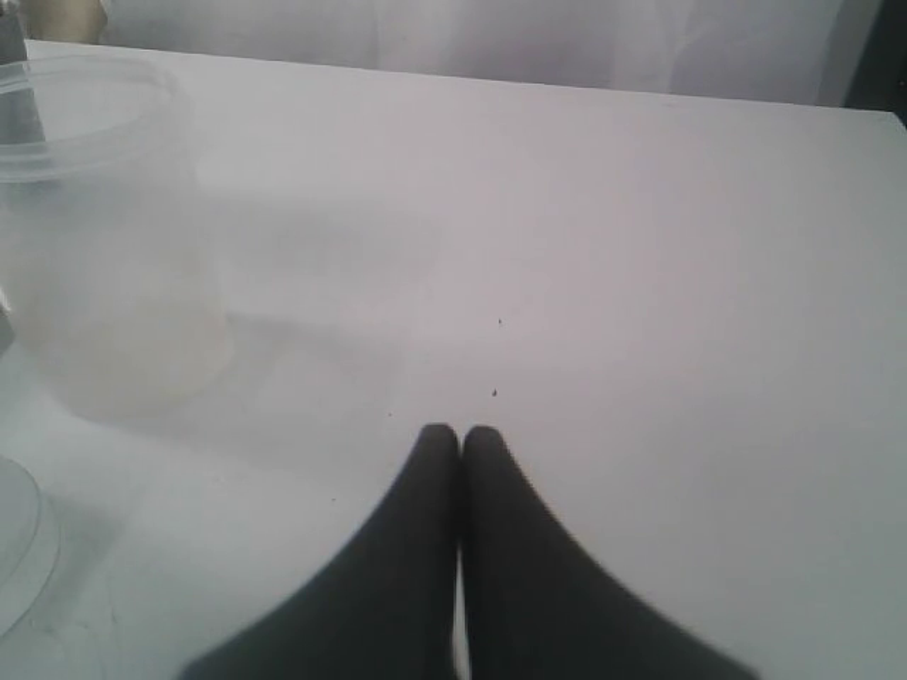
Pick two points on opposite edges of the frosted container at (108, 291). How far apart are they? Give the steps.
True size ≈ 15.7 cm
Opposite edges: (65, 58), (133, 413)
Size in the image = √((133 − 65)² + (413 − 58)²) = 361 px
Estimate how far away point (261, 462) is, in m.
0.308
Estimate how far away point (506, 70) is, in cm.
74.1
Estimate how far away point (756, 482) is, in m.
0.306
